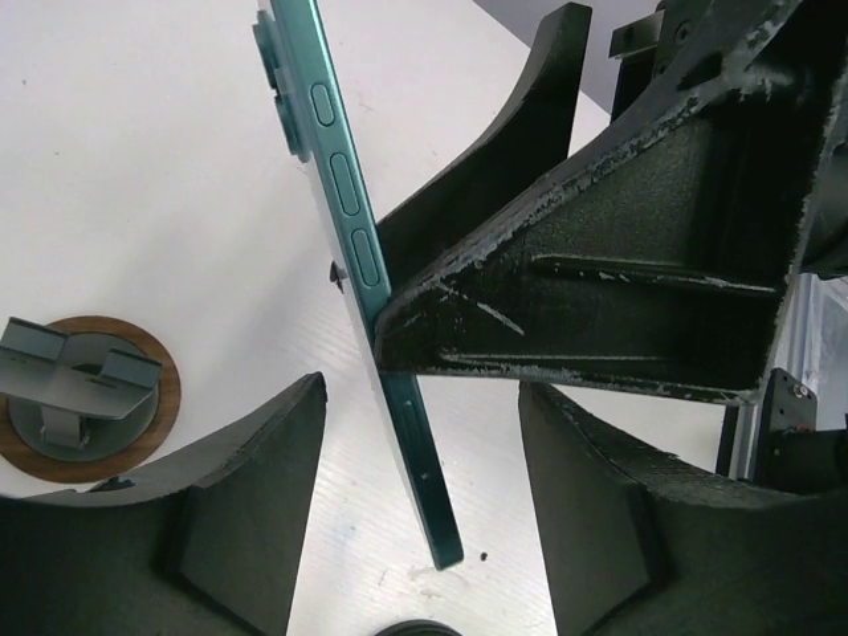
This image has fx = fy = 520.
Which way should the end effector shift to line up with the grey metal bracket, left or right?

left

How far should the end effector advance along its axis to be level with the phone (cm)?

1.2 centimetres

In this picture, how far from the camera is the grey metal bracket (cm)?

25.2 centimetres

Operator question: is the phone to the gripper's left in this view? Return a boolean.

true

